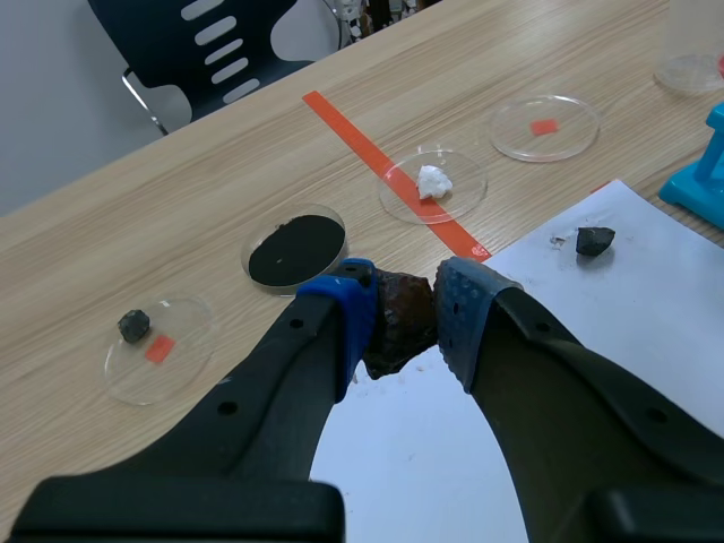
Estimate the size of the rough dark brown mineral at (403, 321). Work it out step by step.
Real span ≈ 3.3 cm
Edges: (396, 373), (411, 275)
Span in the image = √((411 - 396)² + (373 - 275)²) = 99 px
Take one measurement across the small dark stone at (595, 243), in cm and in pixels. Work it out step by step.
Real span ≈ 1.9 cm
Edges: (595, 227), (595, 256)
Span in the image = 256 - 227 = 29 px
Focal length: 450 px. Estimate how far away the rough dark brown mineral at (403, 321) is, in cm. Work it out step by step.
Depth = focal length · real span / span in the image = 450 · 3.3 / 99 = 15.0 cm
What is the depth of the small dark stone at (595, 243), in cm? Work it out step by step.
Depth = focal length · real span / span in the image = 450 · 1.9 / 29 = 29.5 cm
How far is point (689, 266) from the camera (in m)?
0.29
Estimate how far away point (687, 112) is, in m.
0.37
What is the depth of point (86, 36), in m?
1.06
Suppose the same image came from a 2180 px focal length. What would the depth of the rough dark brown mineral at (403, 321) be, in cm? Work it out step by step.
Depth = focal length · real span / span in the image = 2180 · 3.3 / 99 = 72.7 cm
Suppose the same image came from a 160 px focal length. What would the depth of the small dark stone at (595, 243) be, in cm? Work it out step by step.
Depth = focal length · real span / span in the image = 160 · 1.9 / 29 = 10.5 cm
